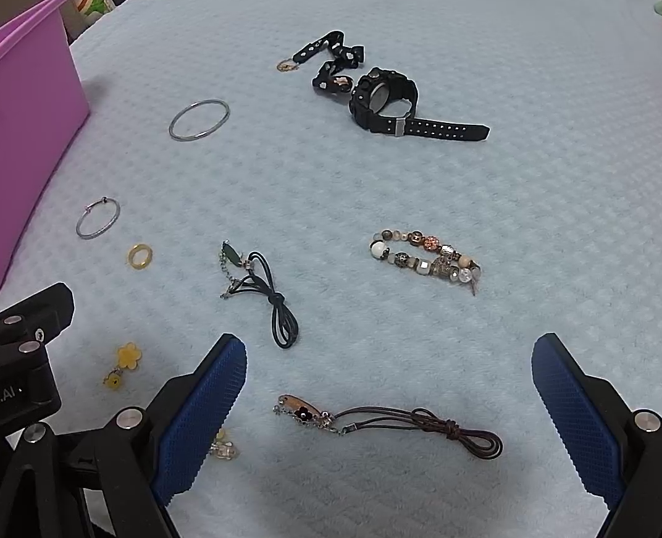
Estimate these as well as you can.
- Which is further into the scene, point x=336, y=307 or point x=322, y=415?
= point x=336, y=307
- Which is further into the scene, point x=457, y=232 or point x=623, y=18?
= point x=623, y=18
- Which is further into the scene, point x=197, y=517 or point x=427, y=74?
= point x=427, y=74
